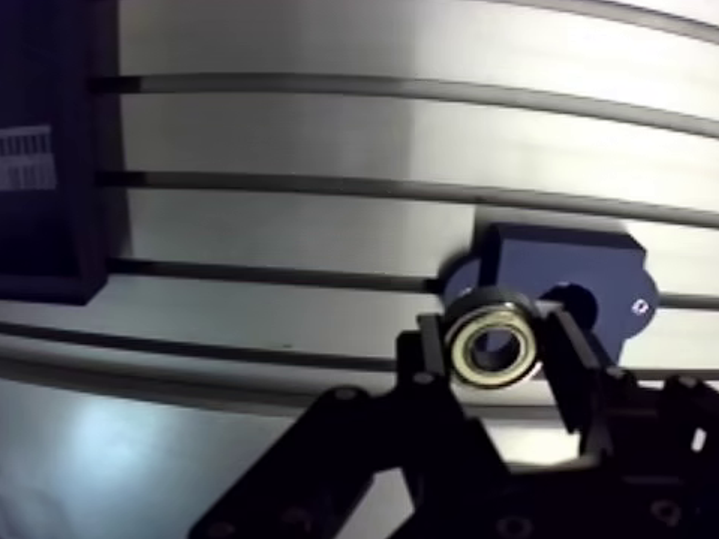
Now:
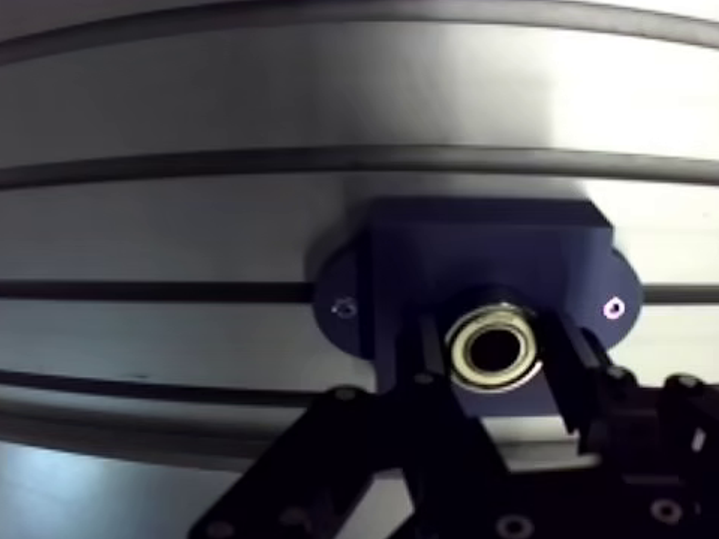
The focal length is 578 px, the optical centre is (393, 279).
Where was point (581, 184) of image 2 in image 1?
[624, 223]
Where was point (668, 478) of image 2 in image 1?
on the gripper
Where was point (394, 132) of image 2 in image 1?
[509, 180]
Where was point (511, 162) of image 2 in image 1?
[579, 205]
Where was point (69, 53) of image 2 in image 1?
[275, 93]
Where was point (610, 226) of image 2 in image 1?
[644, 252]
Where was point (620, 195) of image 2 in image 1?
[650, 231]
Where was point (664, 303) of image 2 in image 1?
[675, 307]
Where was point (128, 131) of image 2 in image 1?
[317, 158]
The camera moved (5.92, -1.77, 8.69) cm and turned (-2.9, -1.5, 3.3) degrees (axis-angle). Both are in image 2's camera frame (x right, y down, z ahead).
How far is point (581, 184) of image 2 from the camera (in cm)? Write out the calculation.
In image 1: (624, 223)
Lens distortion: too large to triangulate
Depth by eye ≈ 18.7 cm
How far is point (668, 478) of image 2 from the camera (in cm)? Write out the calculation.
In image 1: it moves with the camera, so can't triangulate
Depth by eye ≈ 9.0 cm
